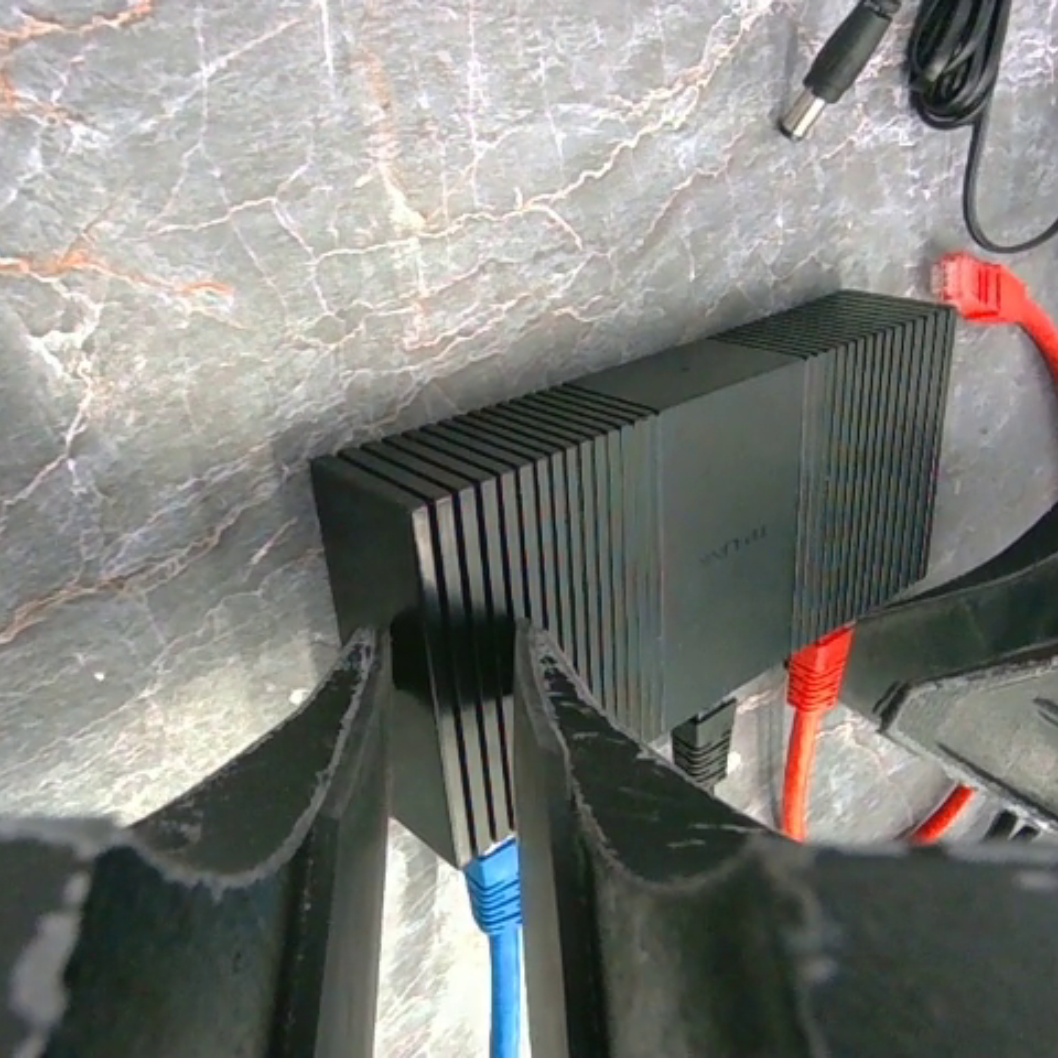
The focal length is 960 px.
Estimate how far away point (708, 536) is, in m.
0.172
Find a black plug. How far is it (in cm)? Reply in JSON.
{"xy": [849, 49], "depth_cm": 18.0}
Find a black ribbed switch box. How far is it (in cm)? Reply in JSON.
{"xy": [673, 508], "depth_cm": 16.4}
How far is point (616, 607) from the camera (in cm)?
16.1
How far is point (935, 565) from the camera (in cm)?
28.9
